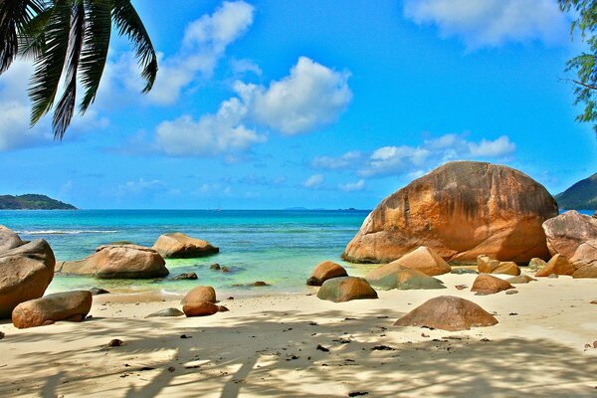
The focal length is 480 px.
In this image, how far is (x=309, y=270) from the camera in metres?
15.9

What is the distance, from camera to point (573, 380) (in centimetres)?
401

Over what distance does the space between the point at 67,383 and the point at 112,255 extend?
11.4 meters

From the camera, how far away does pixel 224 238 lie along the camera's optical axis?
3312cm

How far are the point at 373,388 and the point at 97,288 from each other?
1016 centimetres

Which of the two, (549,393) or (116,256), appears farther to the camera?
(116,256)

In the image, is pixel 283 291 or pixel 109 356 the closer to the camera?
pixel 109 356

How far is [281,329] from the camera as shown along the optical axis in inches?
261

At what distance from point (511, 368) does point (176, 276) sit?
11871 millimetres

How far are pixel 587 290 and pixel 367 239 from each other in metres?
9.05

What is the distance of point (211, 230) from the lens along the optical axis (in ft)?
146

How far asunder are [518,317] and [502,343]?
5.86 ft

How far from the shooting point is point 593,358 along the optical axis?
4.61 metres

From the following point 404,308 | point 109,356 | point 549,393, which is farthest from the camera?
point 404,308

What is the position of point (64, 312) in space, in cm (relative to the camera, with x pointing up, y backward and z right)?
(-174, -739, -358)

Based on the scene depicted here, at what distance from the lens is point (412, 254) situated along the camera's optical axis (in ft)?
45.4

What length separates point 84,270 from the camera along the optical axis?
604 inches

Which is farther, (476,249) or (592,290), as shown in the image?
(476,249)

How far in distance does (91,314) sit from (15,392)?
461cm

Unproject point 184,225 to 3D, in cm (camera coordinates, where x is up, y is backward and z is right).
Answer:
(-305, -5591, -1316)

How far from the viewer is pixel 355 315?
7.61m

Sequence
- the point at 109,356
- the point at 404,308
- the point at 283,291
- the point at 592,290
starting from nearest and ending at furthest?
the point at 109,356
the point at 404,308
the point at 592,290
the point at 283,291

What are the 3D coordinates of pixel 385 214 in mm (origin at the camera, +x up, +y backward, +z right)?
(-567, -17781, 3199)
